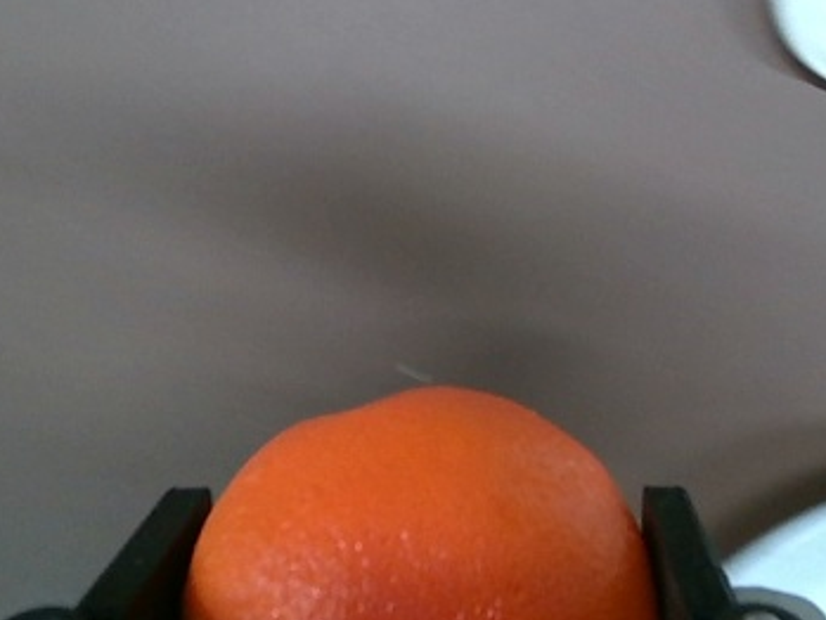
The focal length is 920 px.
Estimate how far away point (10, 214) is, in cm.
27.8
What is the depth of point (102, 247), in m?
0.282
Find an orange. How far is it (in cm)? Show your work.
Location: (420, 566)
Edge pixels: (192, 559), (647, 559)
Size in the image = 647 - 192 = 455 px
Real size: about 6.7 cm
Depth = focal length * real size / size in the image = 920 * 6.7 / 455 = 13.5 cm
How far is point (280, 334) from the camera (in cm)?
29.4
